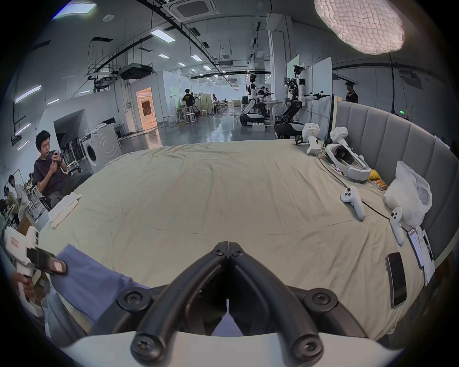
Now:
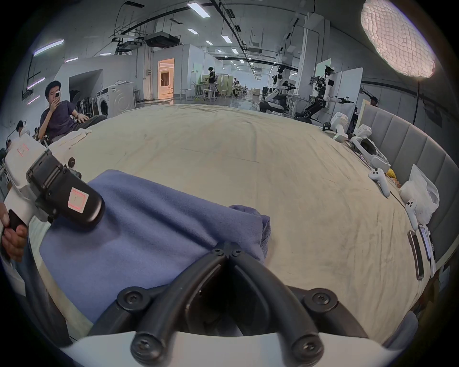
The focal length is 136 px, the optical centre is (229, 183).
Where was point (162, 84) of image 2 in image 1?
[145, 114]
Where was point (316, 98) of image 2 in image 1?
[292, 101]
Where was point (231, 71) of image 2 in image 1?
[209, 87]
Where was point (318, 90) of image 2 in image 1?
[292, 92]
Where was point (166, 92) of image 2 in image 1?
[150, 121]
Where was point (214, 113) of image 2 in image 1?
[182, 161]
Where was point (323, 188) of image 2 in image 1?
[263, 250]
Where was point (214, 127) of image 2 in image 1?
[176, 188]
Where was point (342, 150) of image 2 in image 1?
[312, 172]
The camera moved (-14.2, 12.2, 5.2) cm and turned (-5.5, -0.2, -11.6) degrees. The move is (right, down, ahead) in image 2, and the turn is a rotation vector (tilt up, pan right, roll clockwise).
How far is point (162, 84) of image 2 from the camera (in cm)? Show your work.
In image 1: (145, 114)
Lens distortion: too large to triangulate
Estimated depth ≈ 538.4 cm
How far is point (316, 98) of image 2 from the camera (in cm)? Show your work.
In image 1: (292, 101)
Lens distortion: too large to triangulate
Estimated depth ≈ 186.1 cm
